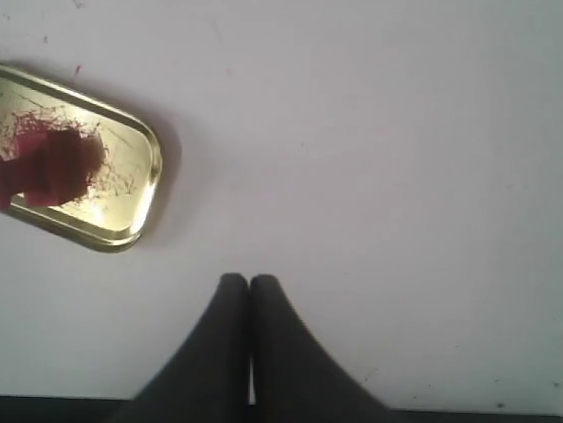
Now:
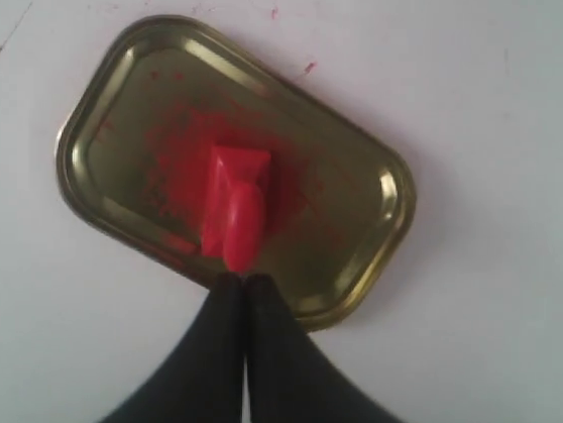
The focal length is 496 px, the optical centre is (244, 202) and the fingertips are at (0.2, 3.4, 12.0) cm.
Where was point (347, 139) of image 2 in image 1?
[112, 113]
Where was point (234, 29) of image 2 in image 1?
[25, 56]
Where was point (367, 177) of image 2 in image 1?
[135, 137]
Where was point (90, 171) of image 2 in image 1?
out of view
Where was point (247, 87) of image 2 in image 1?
[42, 92]
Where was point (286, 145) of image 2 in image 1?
[76, 125]
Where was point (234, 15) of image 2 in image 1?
[23, 47]
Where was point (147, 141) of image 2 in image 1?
out of view
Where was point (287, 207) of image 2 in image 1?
[89, 167]
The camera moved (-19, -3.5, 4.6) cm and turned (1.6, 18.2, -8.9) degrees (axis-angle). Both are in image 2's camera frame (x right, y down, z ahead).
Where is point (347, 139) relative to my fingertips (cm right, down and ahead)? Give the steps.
Same point in image 1: (112, 113)
Lens distortion: small
With the camera's turn undone = (112, 113) rotated by (-1.6, -18.2, 8.9) degrees = (-59, 80)
Parallax in x = -59 - 347 = -406 px
Pixels from centre = -59 - 244 = -303 px
Depth = (focal length * move right - pixels from centre * move ahead) / parallax = (496 * (-19) - (-303) * 4.6) / (-406) = (-9424 - (-1393.8)) / (-406) = -8030.2 / (-406) = 19.8 cm
Right of the camera = (x - centre x) * depth / focal length = (347 - 244) * 19.8 / 496 = 4.1 cm
Down from the camera = (y - centre y) * depth / focal length = (139 - 202) * 19.8 / 496 = -2.5 cm
From the fingertips = (right, down, depth) - fingertips = (4.1, -2.5, 19.8) - (0.2, 3.4, 12.0) = (3.9, -5.9, 7.8) cm
If I closed now, would that point be between the fingertips? no
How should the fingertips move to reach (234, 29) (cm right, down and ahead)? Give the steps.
Same point in image 1: (25, 56)
Lens distortion: small
With the camera's turn undone = (25, 56) rotated by (-1.6, -18.2, 8.9) degrees = (-165, -12)
Parallax in x = -165 - 234 = -399 px
Pixels from centre = -165 - 244 = -409 px
Depth = (focal length * move right - pixels from centre * move ahead) / parallax = (496 * (-19) - (-409) * 4.6) / (-399) = (-9424 - (-1881.4)) / (-399) = -7542.6 / (-399) = 18.9 cm
Right of the camera = (x - centre x) * depth / focal length = (234 - 244) * 18.9 / 496 = -0.4 cm
Down from the camera = (y - centre y) * depth / focal length = (29 - 202) * 18.9 / 496 = -6.6 cm
From the fingertips = (right, down, depth) - fingertips = (-0.4, -6.6, 18.9) - (0.2, 3.4, 12.0) = (-0.6, -10.0, 6.9) cm
If I closed now, would that point be between the fingertips? no
